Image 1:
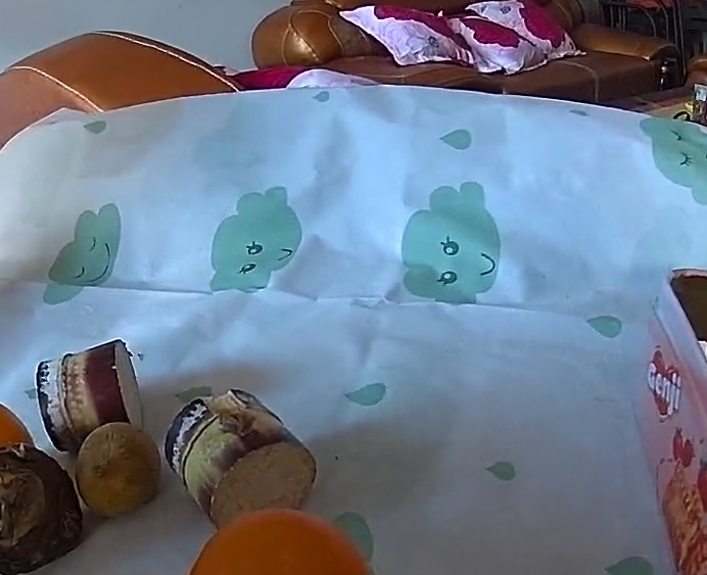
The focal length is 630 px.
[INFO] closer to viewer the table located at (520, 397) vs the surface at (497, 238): the table located at (520, 397)
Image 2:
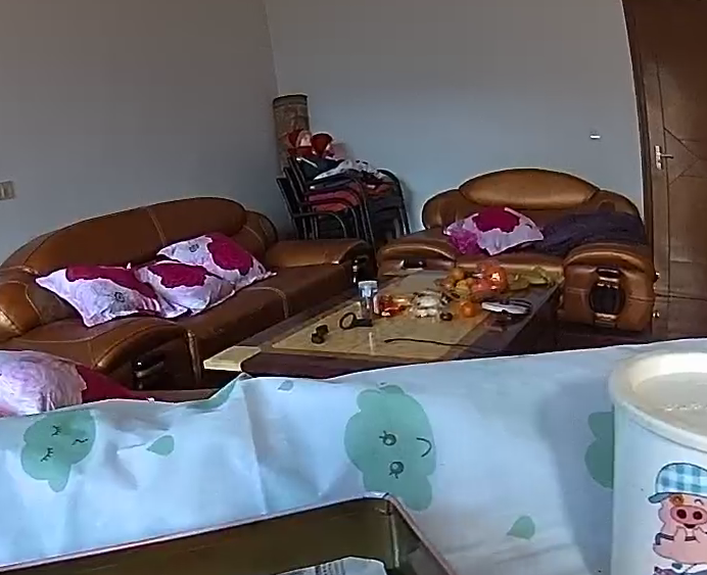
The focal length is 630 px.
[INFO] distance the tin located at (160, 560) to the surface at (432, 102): 4395 mm
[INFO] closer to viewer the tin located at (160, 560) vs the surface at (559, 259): the tin located at (160, 560)
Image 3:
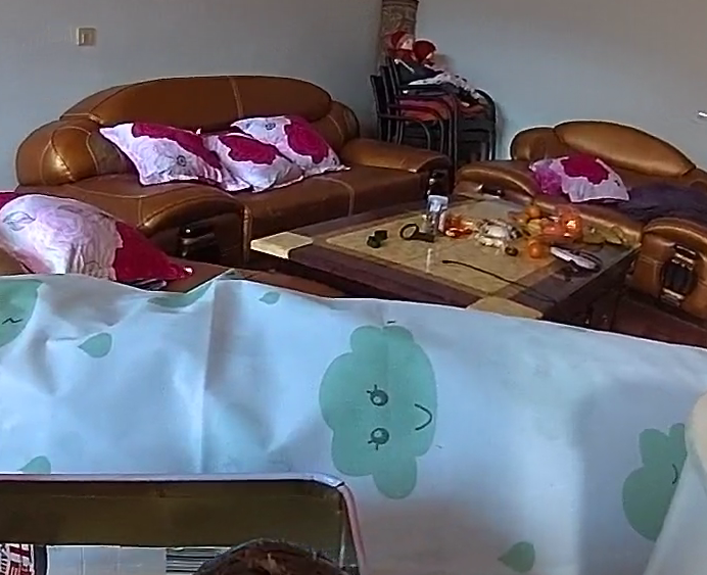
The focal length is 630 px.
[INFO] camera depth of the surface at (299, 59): 3748 mm
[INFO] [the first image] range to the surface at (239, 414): 162 mm
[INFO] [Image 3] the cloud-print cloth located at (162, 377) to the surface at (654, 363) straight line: 206 mm
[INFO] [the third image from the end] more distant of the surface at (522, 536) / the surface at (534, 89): the surface at (534, 89)
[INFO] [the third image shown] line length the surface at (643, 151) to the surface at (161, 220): 2825 mm
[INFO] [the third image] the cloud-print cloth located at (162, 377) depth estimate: 230 mm
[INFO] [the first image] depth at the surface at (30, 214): 333 mm
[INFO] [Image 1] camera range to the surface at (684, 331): 156 mm
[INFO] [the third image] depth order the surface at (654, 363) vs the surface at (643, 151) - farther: the surface at (643, 151)
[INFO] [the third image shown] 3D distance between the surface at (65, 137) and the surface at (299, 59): 1827 mm
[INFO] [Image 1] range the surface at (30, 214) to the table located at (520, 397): 286 mm
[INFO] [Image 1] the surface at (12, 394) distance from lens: 229 mm
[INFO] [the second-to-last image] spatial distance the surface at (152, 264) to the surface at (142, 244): 247 mm
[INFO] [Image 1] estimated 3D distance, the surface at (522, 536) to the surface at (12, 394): 202 mm
